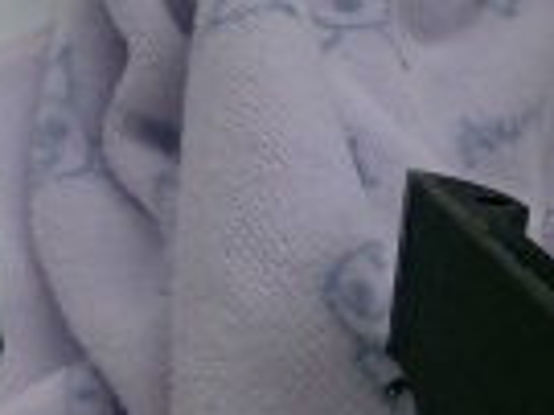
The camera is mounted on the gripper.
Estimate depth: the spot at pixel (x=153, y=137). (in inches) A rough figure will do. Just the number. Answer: 6
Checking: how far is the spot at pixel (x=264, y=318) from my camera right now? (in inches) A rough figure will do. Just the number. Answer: 4
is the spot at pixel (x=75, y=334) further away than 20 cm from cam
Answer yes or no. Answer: No
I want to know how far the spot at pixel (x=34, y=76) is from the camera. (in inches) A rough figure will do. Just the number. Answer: 7
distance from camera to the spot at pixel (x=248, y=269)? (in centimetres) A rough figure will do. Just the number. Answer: 11
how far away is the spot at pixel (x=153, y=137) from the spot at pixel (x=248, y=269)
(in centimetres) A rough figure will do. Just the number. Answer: 6
